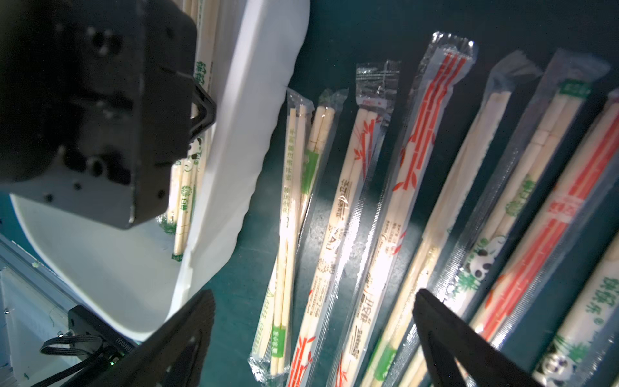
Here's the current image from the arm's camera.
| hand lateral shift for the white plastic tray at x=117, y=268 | 144 millimetres to the left |
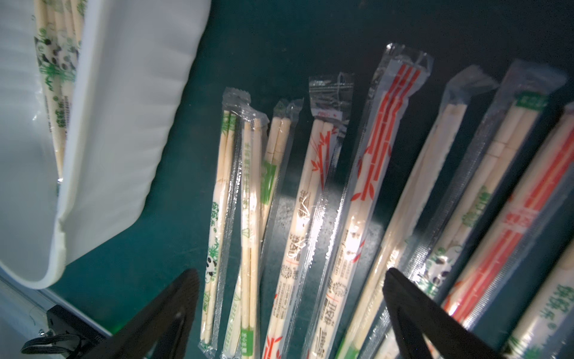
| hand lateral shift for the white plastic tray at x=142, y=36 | 66 millimetres to the left |
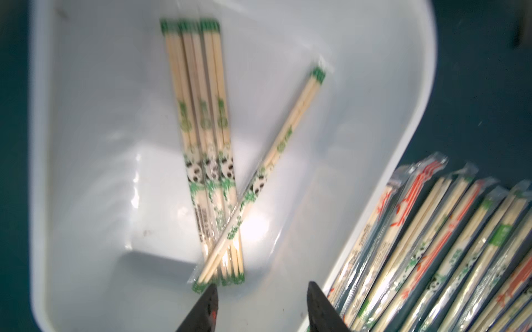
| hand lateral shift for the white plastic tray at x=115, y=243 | 124 millimetres to the left |
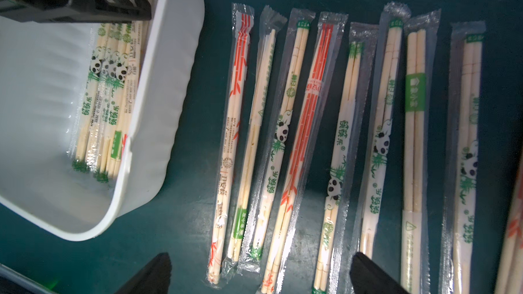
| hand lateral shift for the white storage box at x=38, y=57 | 237 millimetres to the left |
